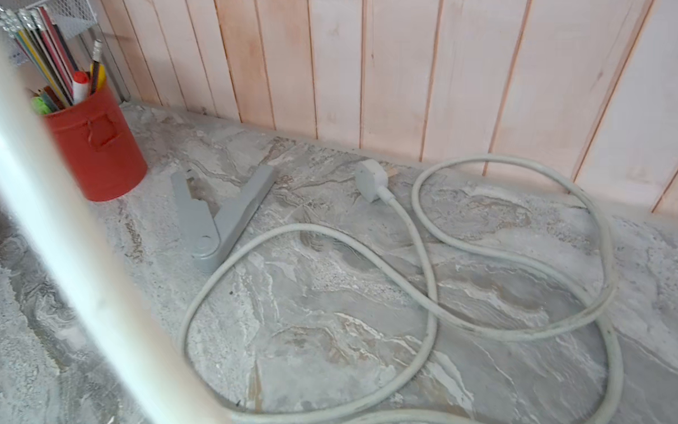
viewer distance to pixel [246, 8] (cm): 46
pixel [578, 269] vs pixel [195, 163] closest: pixel [578, 269]
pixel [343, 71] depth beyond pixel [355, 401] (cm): 20
